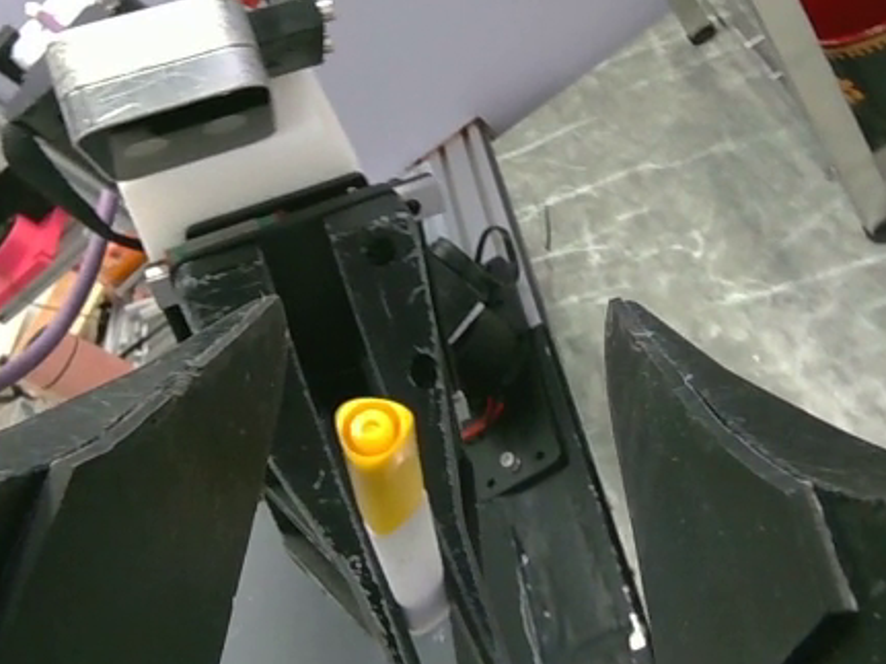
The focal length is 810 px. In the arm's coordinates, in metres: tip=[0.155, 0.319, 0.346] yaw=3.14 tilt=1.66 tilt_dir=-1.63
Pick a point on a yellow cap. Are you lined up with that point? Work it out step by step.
Yellow cap: at (375, 428)
Spot straight below the gripper: below the picture
Gap right in the picture ~ -0.005 m
Gap up in the picture ~ -0.026 m (as if seen from straight overhead; perspective puts the point's pixel above the landing spot)
Picture right, in the arm's axes = (cos(yaw), sin(yaw)) = (cos(3.14), sin(3.14)) = (-1.000, 0.002)
Picture up, in the arm's axes = (-sin(yaw), cos(yaw)) = (-0.002, -1.000)
Move = gap right * picture right + gap up * picture up = -0.005 * (-1.000, 0.002) + (-0.026) * (-0.002, -1.000) = (0.005, 0.026) m
Goal = tip + move = (0.155, 0.319) + (0.005, 0.026) = (0.160, 0.345) m
Length of the move = sqrt(0.005**2 + 0.026**2) = 0.026 m
Lined up (within 0.02 m)? 0.026 >= 0.02, so no
